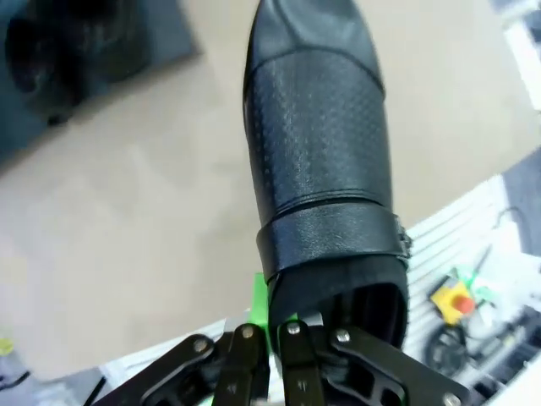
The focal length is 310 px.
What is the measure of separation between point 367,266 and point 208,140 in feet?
1.112

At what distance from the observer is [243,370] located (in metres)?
0.085

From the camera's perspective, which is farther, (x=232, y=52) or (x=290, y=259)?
(x=232, y=52)

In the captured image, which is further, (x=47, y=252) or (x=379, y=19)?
(x=379, y=19)

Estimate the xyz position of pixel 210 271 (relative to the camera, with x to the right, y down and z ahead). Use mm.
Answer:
(-89, 90, 418)

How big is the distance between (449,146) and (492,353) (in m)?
0.603

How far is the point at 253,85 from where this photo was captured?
0.140 meters

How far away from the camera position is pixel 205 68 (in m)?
0.400

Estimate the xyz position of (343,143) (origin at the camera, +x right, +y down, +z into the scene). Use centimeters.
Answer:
(3.0, -2.8, 12.9)

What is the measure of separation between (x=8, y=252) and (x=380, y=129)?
1.804ft

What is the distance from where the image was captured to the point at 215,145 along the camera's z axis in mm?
409

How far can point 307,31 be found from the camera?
5.51 inches

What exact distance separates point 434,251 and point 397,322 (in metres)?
0.575

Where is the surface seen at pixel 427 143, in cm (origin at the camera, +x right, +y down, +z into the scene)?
(25.3, -10.6, 45.6)

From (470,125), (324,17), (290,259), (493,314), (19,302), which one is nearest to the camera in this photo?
(290,259)

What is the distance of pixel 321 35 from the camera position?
0.463 feet

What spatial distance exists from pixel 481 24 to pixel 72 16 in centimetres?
74.5

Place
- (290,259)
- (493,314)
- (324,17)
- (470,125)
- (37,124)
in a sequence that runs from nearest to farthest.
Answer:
(290,259), (324,17), (37,124), (470,125), (493,314)

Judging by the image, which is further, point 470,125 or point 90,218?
point 470,125

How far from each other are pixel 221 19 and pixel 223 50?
56 millimetres

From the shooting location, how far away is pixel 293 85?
13.2 cm

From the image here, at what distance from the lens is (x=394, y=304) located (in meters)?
0.128

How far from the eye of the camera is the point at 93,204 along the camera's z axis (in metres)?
0.389
